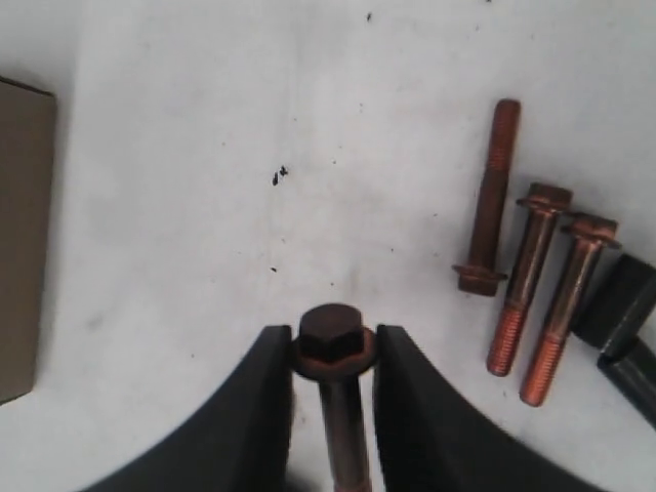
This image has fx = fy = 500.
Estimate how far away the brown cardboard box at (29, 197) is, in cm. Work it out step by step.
Physical size ≈ 14.8 cm
Endpoints: (29, 86), (29, 392)
Size in the image = 392 − 86 = 306 px
Distance from the camera = focal length × physical size / size in the image = 500 × 14.8 / 306 = 24.2 cm
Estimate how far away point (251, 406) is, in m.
0.081
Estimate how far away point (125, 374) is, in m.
0.252
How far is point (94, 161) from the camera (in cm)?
25.4
